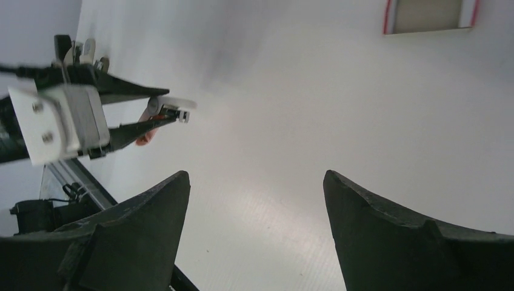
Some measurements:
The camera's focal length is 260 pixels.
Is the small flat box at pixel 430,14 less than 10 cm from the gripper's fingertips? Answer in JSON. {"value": false}
